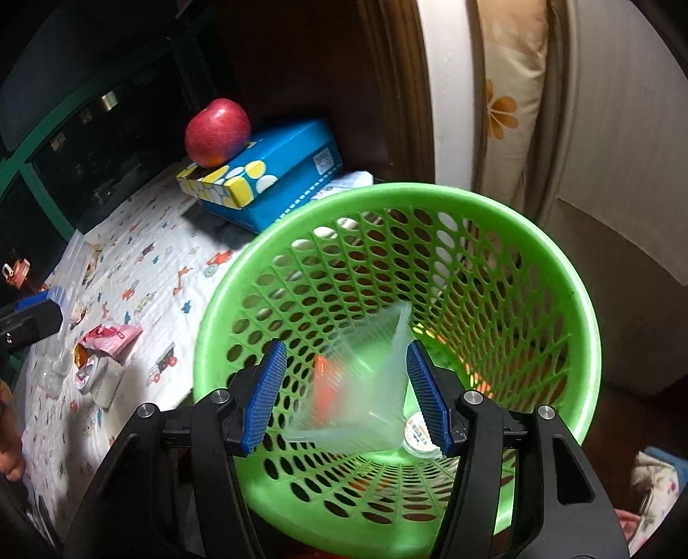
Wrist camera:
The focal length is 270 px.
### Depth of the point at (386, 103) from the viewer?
Around 23.9 centimeters

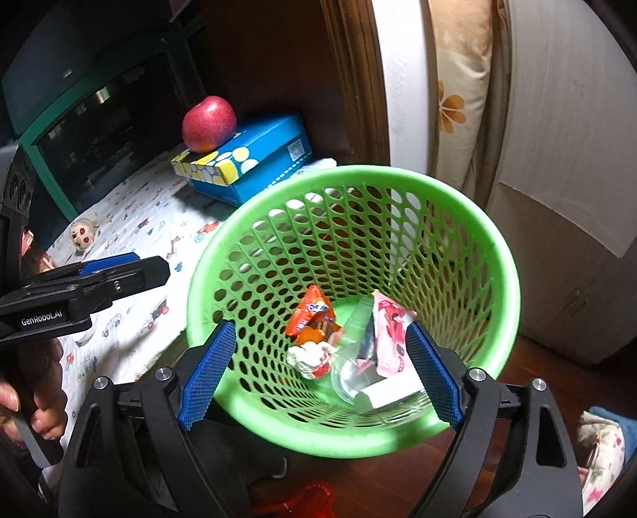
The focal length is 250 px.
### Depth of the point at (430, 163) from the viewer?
Around 61.6 centimeters

